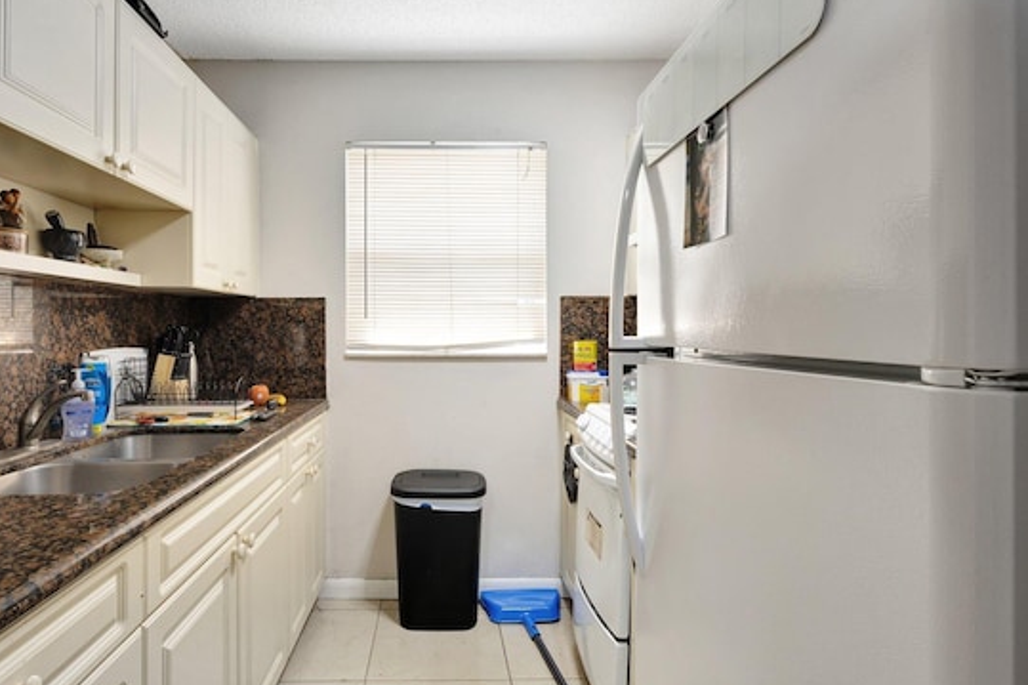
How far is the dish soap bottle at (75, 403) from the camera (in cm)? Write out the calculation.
Endpoints: (77, 366), (76, 440)
Actual span ≈ 22.6 cm
Span in the image = sqrt((77 - 76)^2 + (440 - 366)^2) = 74 px
Focal length ≈ 580 px
Distance = focal length * actual span / span in the image = 580 * 22.6 / 74 = 177.1 cm
